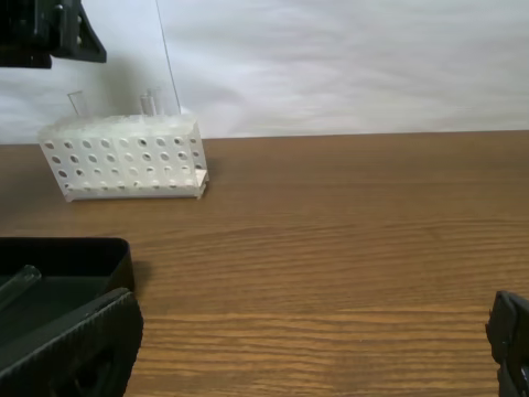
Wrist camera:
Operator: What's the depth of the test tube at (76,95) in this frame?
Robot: 57.5 cm
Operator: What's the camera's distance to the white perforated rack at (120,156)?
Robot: 43.4 cm
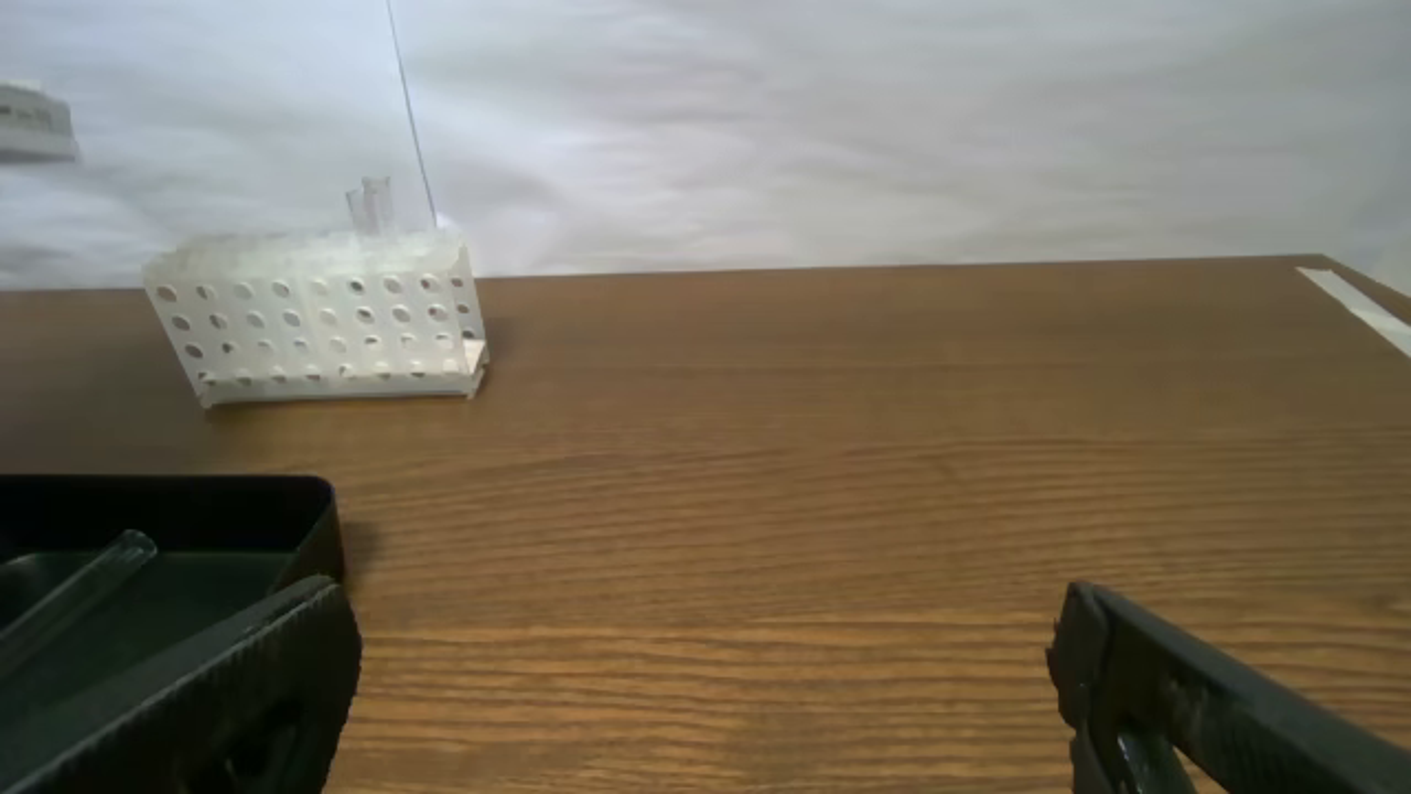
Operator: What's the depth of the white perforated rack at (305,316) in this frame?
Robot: 43.5 cm
